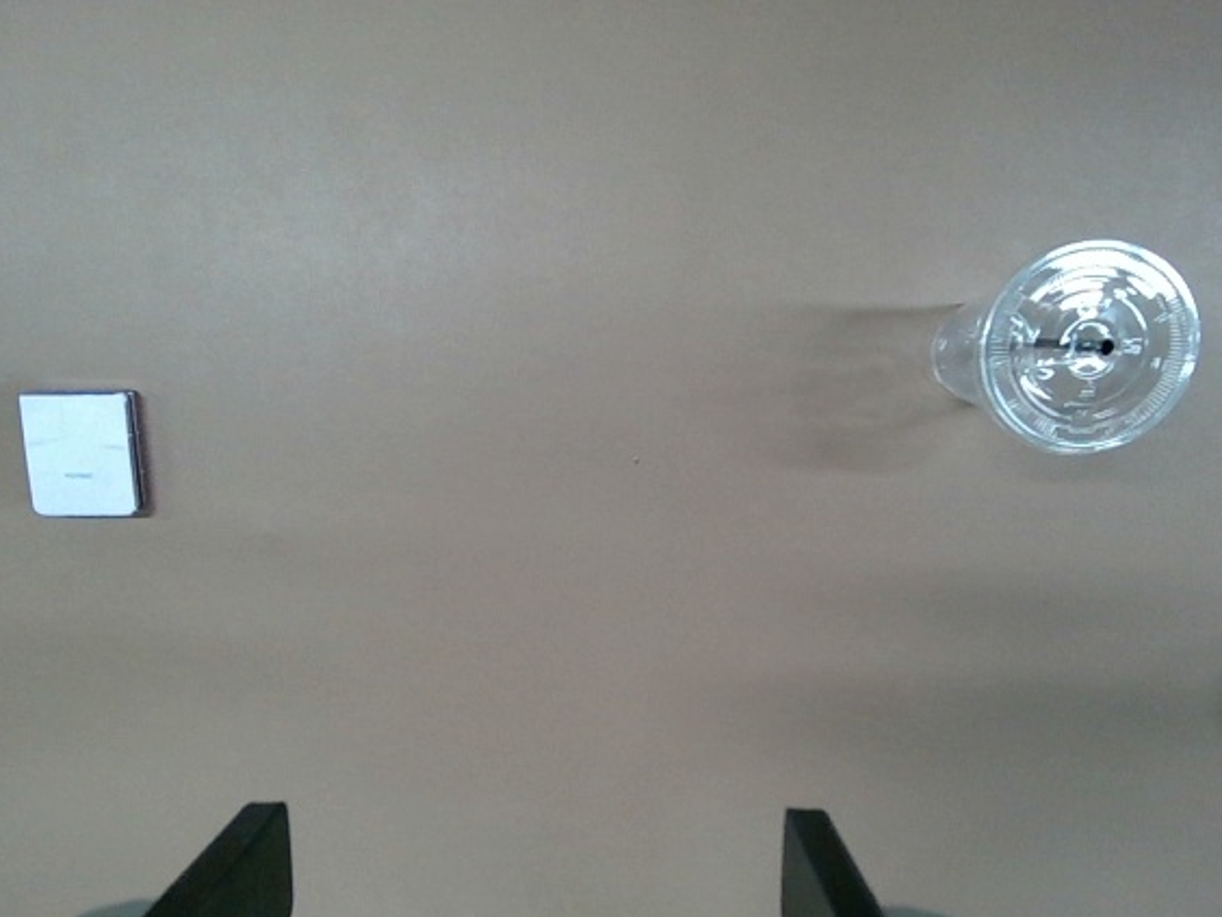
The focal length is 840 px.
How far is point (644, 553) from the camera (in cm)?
57.0
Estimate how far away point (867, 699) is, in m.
0.58
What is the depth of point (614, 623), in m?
0.58
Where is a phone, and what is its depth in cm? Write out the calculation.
Pixel: (83, 451)
Edge pixels: (78, 391), (87, 517)
Size in the image = sqrt((87 - 78)^2 + (517 - 391)^2) = 126 px
Actual size ≈ 8.6 cm
Distance from the camera = focal length * actual size / size in the image = 840 * 8.6 / 126 = 57.3 cm
